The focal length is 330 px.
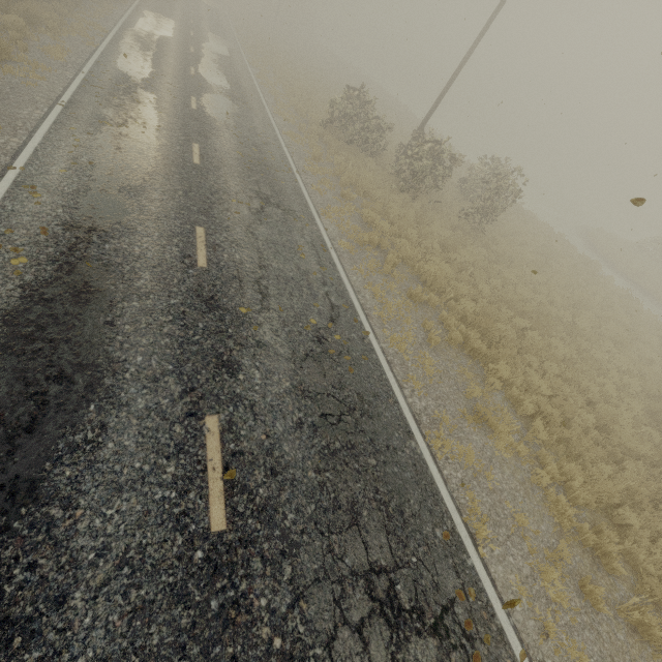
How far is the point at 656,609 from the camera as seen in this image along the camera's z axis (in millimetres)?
5773

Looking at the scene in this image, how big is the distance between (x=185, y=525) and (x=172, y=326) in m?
3.13

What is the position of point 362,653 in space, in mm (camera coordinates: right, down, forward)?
(347, 3548, 3645)

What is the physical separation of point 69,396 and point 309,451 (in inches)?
131

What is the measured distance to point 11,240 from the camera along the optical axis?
5734 millimetres

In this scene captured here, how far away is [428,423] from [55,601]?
5.82 metres

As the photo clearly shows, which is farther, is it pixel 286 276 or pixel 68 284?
pixel 286 276

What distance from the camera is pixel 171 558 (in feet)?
11.8

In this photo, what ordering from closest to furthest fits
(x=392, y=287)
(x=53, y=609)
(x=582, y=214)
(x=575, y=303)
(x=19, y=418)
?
1. (x=53, y=609)
2. (x=19, y=418)
3. (x=392, y=287)
4. (x=575, y=303)
5. (x=582, y=214)

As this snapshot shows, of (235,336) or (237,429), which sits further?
(235,336)

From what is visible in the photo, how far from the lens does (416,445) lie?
6.00 metres

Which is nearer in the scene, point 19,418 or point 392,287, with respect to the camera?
point 19,418

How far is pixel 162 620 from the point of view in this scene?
10.6 ft

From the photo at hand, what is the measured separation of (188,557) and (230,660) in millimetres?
1017

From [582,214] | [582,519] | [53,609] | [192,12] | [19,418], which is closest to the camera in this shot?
[53,609]

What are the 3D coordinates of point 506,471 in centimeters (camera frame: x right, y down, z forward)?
(350, 280, 661)

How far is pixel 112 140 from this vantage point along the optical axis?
9.19 metres

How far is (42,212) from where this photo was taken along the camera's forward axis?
643 cm

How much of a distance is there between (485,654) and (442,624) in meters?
0.64

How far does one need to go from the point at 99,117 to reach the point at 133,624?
1240cm

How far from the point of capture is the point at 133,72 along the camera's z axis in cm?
1343

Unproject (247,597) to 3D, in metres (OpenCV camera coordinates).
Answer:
(-0.90, 2.89, 3.59)

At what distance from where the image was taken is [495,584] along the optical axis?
492cm
